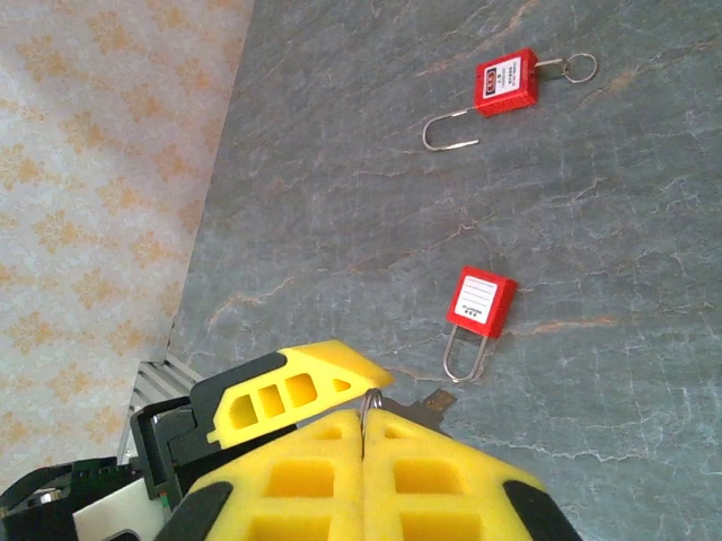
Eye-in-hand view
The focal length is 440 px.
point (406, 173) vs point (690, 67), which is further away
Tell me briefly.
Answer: From the camera's viewpoint, the farther of point (406, 173) and point (690, 67) is point (406, 173).
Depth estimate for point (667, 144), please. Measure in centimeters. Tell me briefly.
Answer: Point (667, 144) lies at roughly 27.9 cm from the camera.
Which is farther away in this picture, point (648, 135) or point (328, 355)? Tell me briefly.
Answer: Of point (648, 135) and point (328, 355), the one with the larger depth is point (648, 135).
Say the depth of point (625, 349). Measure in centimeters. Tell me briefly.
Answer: Along the camera's viewing axis, point (625, 349) is 27.5 cm out.
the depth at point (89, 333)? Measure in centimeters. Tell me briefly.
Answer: In this image, the depth of point (89, 333) is roughly 64.7 cm.
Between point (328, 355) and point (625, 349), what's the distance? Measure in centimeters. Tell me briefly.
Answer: The vector from point (328, 355) to point (625, 349) has a length of 21.2 cm.
